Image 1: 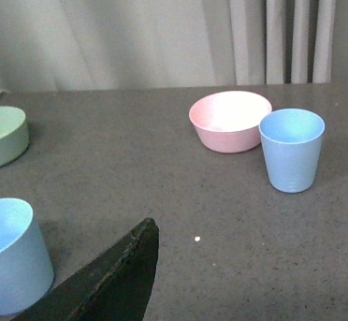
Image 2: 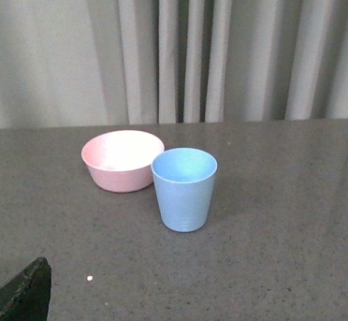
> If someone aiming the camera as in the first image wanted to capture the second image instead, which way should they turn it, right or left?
right
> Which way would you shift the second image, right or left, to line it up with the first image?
right
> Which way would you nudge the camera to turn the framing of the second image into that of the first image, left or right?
left
